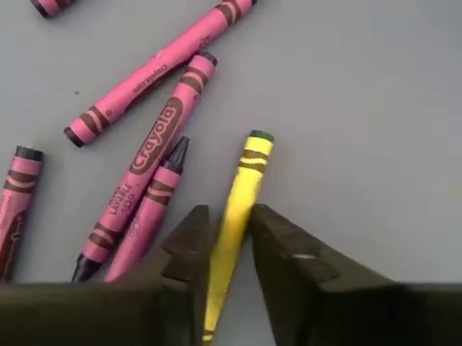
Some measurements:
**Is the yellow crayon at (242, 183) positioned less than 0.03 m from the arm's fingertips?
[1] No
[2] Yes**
2

